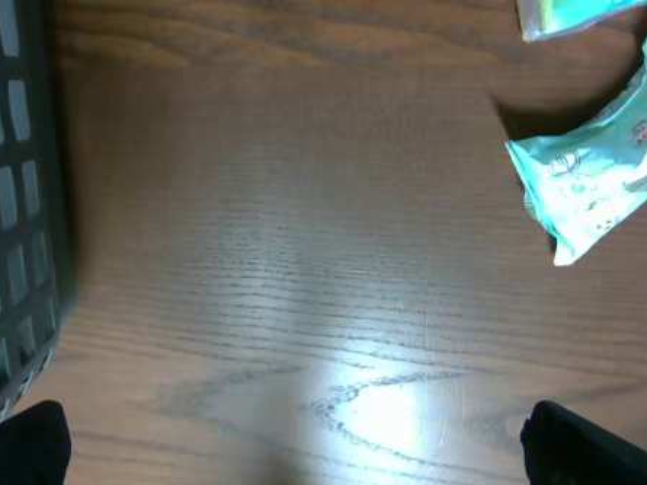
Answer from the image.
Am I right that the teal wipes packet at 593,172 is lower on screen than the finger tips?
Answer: No
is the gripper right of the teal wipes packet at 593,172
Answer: No
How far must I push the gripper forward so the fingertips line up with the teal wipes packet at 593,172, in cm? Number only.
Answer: 14.1
